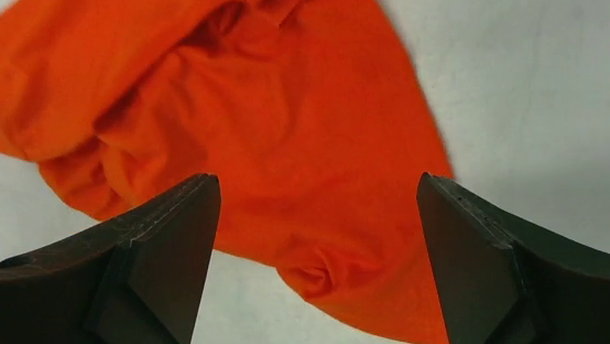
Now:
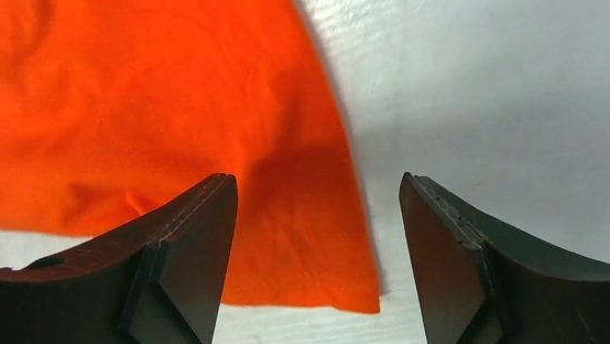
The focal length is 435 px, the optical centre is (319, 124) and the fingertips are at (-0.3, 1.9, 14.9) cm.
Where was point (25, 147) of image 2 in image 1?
[257, 204]
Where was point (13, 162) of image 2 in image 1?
[248, 213]
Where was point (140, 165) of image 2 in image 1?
[333, 231]
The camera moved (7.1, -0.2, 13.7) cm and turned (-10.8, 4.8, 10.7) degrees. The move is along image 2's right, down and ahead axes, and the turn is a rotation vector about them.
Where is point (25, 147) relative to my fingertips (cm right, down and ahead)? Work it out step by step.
Same point in image 1: (257, 204)
Lens distortion: small
Corrected for the turn = (257, 204) rotated by (10.8, -4.8, -10.7) degrees = (229, 135)
Parallax in x = 229 - 25 = 204 px
Pixels from centre = 229 - 319 = -90 px
Depth = (focal length * move right - pixels from centre * move ahead) / parallax = (435 * 7.1 - (-90) * 13.7) / 204 = (3088.5 - (-1233)) / 204 = 4321.5 / 204 = 21.2 cm
Right of the camera ≈ -14.5 cm
Down from the camera ≈ 1.1 cm
From the fingertips = (right, down, depth) - fingertips = (-14.5, 1.1, 21.2) - (-0.3, 1.9, 14.9) = (-14.2, -0.8, 6.3) cm
Between the fingers? no
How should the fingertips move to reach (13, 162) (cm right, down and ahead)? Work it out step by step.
Same point in image 1: (248, 213)
Lens distortion: small
Corrected for the turn = (248, 213) rotated by (10.8, -4.8, -10.7) degrees = (222, 146)
Parallax in x = 222 - 13 = 209 px
Pixels from centre = 222 - 319 = -97 px
Depth = (focal length * move right - pixels from centre * move ahead) / parallax = (435 * 7.1 - (-97) * 13.7) / 209 = (3088.5 - (-1328.9)) / 209 = 4417.4 / 209 = 21.1 cm
Right of the camera ≈ -15.0 cm
Down from the camera ≈ 1.9 cm
From the fingertips = (right, down, depth) - fingertips = (-15.0, 1.9, 21.1) - (-0.3, 1.9, 14.9) = (-14.7, 0.0, 6.2) cm
Between the fingers? no
